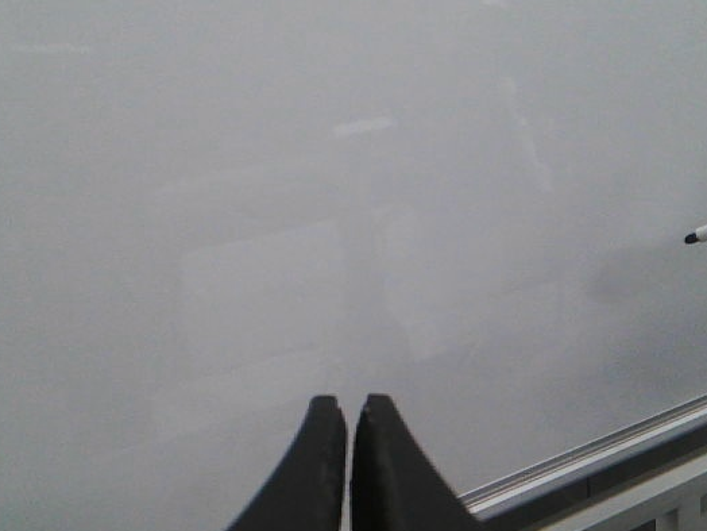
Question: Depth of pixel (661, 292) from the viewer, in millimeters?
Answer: 385mm

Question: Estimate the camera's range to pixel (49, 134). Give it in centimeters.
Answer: 24.4cm

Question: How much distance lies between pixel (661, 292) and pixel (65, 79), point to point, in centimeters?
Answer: 32.6cm

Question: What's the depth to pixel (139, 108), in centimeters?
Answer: 25.3cm

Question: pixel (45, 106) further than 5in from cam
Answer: Yes

